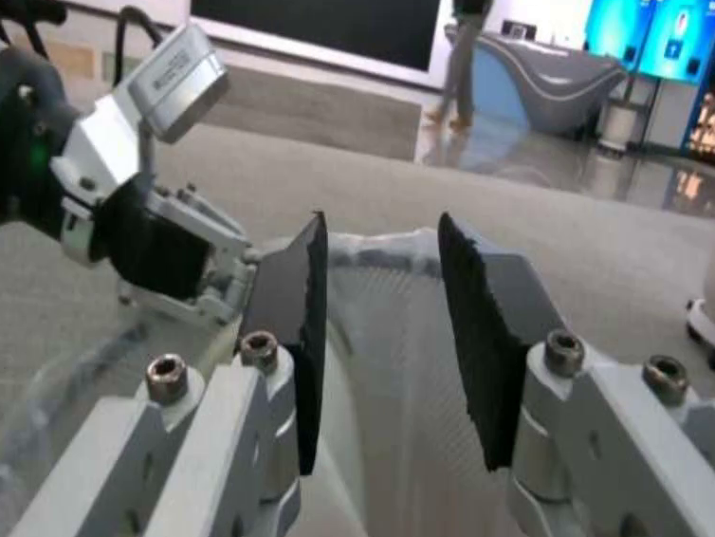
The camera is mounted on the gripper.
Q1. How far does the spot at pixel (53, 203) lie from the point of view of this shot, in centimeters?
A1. 20.7 centimeters or so.

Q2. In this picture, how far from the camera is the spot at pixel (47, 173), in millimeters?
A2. 202 millimeters.

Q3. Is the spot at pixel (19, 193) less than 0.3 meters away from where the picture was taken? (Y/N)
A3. Y.

